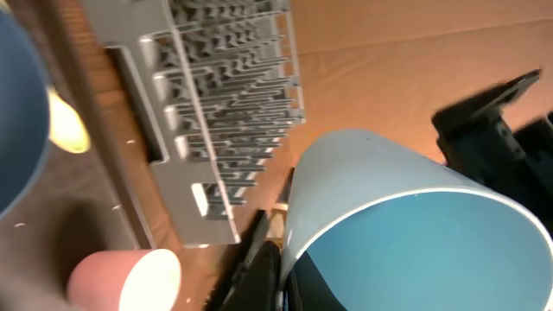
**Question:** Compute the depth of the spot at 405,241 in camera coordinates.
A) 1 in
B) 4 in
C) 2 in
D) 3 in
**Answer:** B

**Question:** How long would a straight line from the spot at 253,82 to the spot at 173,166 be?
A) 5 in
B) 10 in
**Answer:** B

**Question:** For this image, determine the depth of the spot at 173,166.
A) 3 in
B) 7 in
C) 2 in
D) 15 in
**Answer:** D

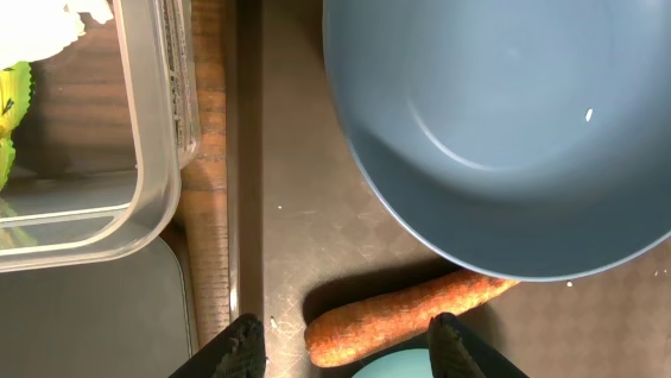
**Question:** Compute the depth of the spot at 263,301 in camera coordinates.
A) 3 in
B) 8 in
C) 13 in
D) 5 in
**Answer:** B

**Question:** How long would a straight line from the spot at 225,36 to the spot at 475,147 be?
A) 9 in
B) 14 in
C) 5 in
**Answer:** C

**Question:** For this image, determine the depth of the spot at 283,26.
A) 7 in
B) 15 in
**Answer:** A

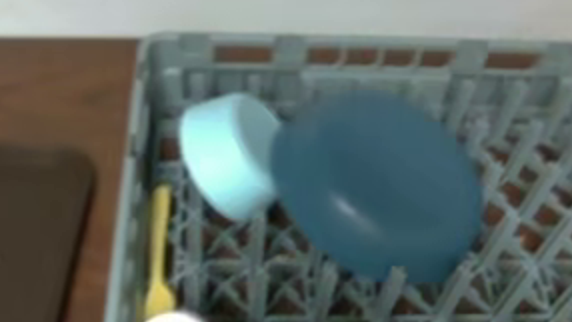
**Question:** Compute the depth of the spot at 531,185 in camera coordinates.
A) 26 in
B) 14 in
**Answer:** A

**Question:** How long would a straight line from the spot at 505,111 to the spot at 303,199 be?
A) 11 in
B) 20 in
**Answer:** A

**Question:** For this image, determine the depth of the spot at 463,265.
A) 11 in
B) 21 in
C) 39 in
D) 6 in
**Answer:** B

